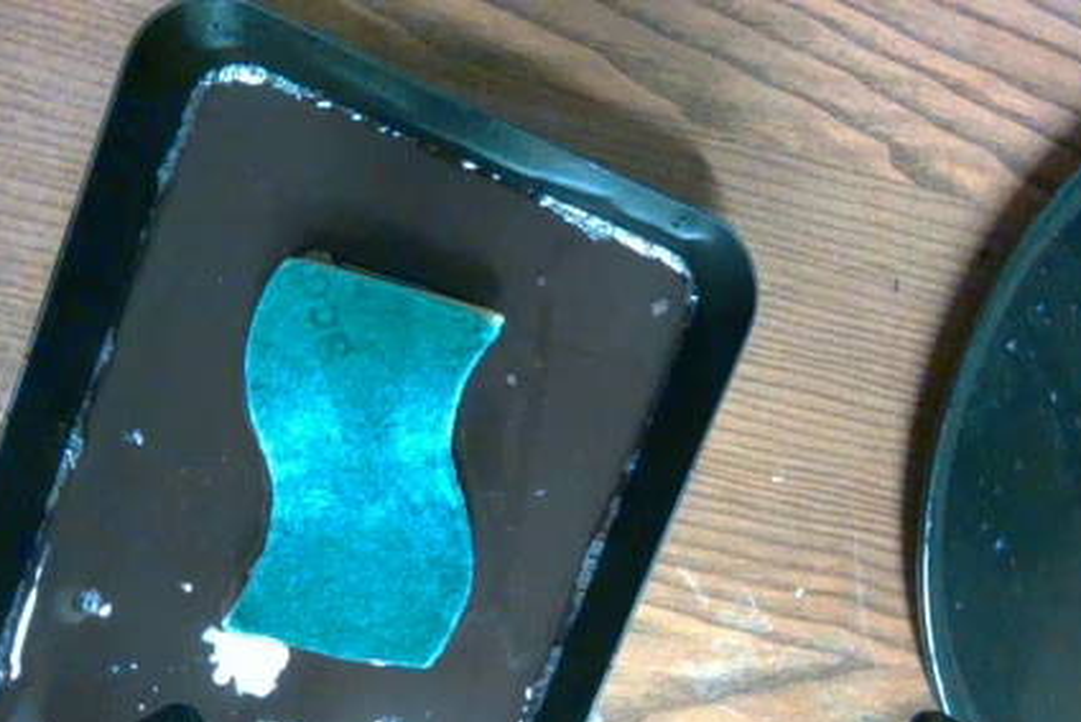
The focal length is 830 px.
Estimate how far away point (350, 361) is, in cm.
24.6
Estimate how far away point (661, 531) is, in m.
0.27
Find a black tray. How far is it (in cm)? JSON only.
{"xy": [200, 36], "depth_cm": 23.9}
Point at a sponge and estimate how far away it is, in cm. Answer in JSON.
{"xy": [370, 345], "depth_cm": 24.6}
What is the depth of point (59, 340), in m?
0.23
